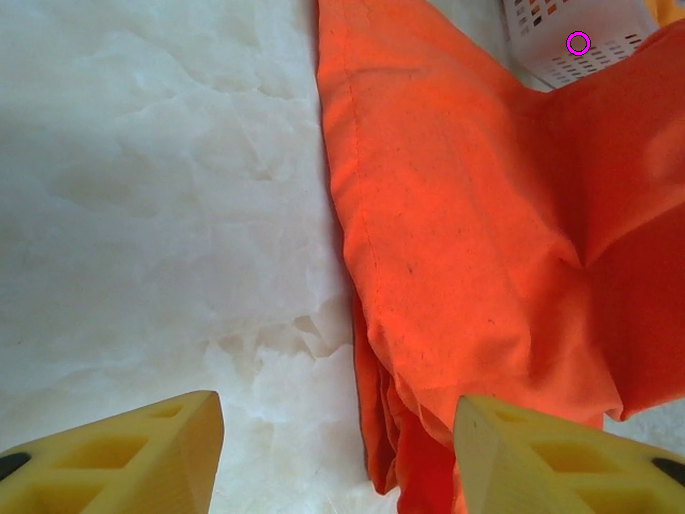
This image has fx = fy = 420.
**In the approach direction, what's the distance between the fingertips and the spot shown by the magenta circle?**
317 mm

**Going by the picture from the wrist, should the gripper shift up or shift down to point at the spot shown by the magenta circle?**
Up

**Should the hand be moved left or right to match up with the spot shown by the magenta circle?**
Right

